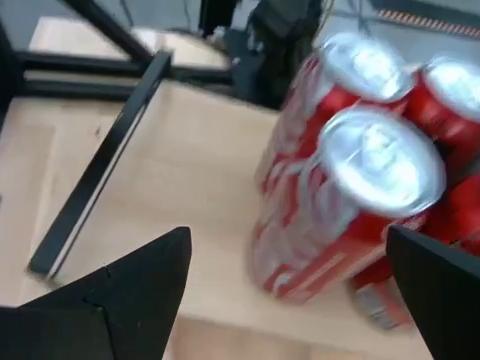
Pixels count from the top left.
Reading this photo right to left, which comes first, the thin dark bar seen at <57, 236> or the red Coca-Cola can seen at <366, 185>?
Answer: the red Coca-Cola can
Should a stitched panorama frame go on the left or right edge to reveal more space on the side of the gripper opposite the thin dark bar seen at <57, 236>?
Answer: right
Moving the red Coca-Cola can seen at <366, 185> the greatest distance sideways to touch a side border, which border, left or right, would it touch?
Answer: left
